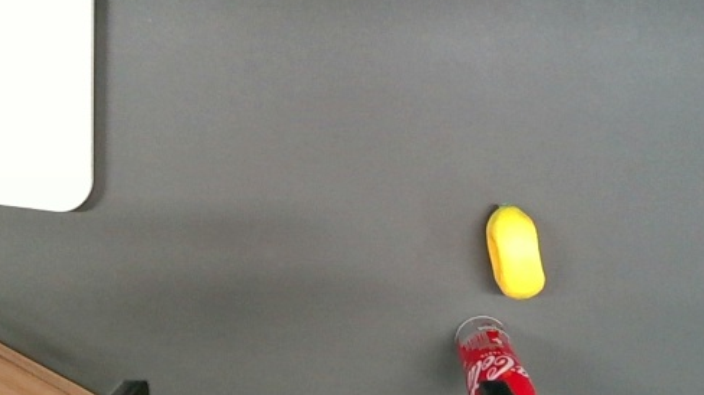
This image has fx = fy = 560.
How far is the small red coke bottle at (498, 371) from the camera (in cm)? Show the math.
Actual size ≈ 4.5 cm
Edges: (466, 379), (519, 366)
Apparent size = √((519 − 466)² + (379 − 366)²) = 55 px
Distance from the camera = focal length × actual size ÷ apparent size = 560 × 4.5 ÷ 55 = 45.8 cm
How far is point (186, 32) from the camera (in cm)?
50.2
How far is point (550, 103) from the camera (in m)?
0.50
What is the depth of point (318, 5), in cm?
49.0
